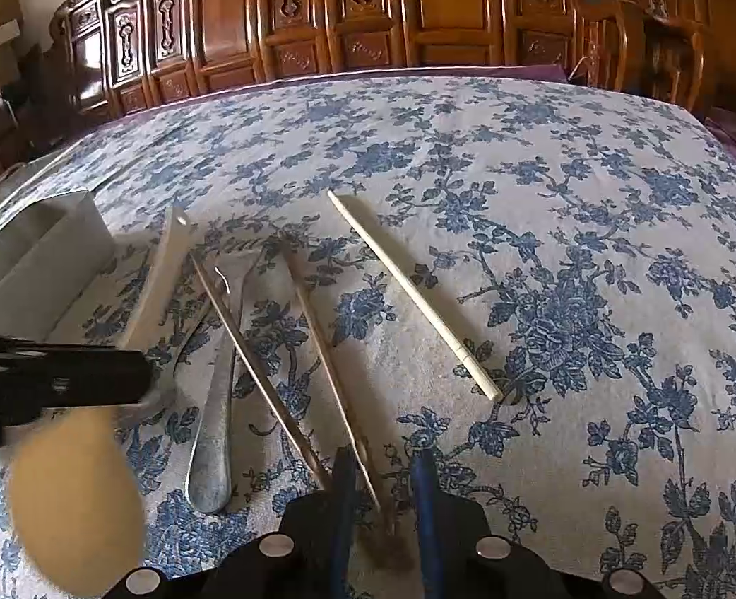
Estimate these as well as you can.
Input: I'd like to know the distance between the blue floral bed cover at column 597, row 303 and the spot at pixel column 583, row 264. Measure in centimeters. Answer in JSON.
Output: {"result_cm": 3.1}
Input: I'd like to know the distance between the spot at pixel column 665, row 458 and the spot at pixel column 459, row 561. Measure in centimeters. Answer in JSON.
Output: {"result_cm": 11.2}
Input: Please identify which of the spot at pixel column 70, row 248 and the blue floral bed cover at column 597, row 303 is nearest the camera. Answer in JSON.
Output: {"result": "blue floral bed cover at column 597, row 303"}
